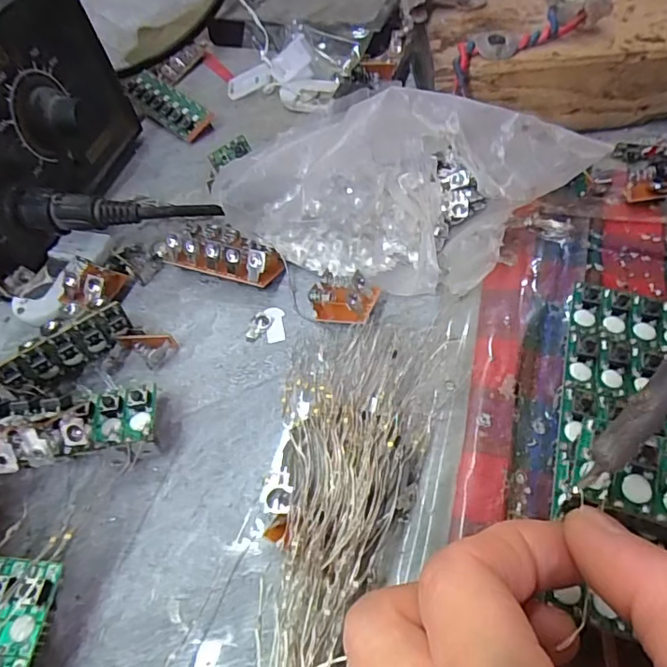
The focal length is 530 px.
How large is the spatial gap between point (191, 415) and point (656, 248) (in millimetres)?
196

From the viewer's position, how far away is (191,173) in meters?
0.271

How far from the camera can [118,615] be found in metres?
0.148

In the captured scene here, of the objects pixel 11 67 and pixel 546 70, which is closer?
pixel 11 67

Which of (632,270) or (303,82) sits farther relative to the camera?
(303,82)

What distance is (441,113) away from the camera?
7.67 inches

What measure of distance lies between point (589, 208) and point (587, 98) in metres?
0.067

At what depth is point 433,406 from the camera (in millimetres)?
182

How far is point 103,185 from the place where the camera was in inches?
10.36

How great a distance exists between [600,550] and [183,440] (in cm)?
12.9

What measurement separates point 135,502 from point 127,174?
180 millimetres

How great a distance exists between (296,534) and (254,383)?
0.210ft

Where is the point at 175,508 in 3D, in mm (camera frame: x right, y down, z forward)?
(-50, 55, 166)

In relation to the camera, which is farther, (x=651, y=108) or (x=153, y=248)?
(x=651, y=108)

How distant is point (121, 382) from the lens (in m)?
0.197

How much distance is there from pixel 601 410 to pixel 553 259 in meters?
0.079

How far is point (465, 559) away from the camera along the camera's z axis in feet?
0.339

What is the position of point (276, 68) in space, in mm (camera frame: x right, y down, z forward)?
(-33, -153, 304)

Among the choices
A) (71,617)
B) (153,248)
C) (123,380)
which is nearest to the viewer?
(71,617)

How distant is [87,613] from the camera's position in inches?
5.87

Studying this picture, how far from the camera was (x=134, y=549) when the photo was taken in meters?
0.159

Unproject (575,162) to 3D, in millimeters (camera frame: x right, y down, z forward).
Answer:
(93, -66, 202)

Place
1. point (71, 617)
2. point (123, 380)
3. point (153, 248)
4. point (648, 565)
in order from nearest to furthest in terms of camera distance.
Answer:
point (648, 565) < point (71, 617) < point (123, 380) < point (153, 248)
